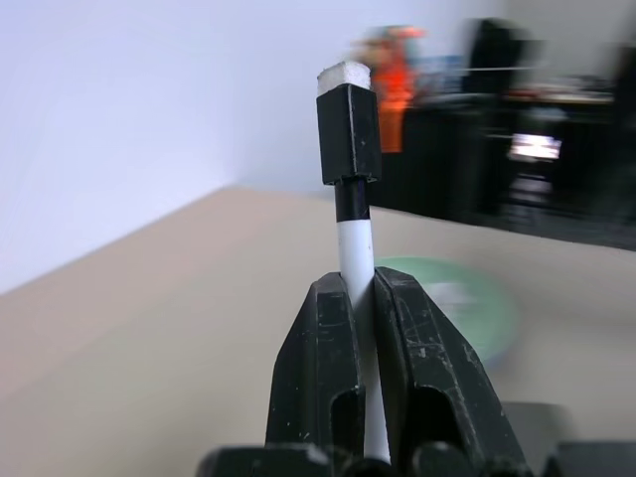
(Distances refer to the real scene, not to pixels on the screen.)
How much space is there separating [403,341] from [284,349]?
2.1cm

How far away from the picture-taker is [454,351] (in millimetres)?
66

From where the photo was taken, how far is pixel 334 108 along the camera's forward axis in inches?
3.78

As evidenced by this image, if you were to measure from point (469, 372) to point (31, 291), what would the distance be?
0.61m

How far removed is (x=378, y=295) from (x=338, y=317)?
0.02 metres

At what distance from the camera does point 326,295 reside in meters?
0.08

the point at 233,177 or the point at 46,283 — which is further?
the point at 233,177

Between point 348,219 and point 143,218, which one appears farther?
point 143,218

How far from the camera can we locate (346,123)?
0.306 feet

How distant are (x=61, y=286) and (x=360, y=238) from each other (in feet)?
1.84

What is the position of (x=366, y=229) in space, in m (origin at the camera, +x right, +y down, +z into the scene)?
(0.011, -0.003, 0.094)

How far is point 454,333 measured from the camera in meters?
0.07

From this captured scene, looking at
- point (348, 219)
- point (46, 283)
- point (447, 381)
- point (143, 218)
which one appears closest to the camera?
point (447, 381)

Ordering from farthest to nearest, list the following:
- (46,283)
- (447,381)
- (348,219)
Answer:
(46,283) → (348,219) → (447,381)

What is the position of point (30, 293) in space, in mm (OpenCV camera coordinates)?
(-380, 70, 510)

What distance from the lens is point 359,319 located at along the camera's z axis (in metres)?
0.09

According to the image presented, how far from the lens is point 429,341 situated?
68 millimetres

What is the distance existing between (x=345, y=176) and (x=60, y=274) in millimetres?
593

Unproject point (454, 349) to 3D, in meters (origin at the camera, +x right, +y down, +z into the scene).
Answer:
(0.023, 0.019, 0.067)

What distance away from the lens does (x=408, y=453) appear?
0.07 m

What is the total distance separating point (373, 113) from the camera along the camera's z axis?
0.10 meters

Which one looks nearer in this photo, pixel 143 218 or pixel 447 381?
pixel 447 381

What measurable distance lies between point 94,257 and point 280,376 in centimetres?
61.9
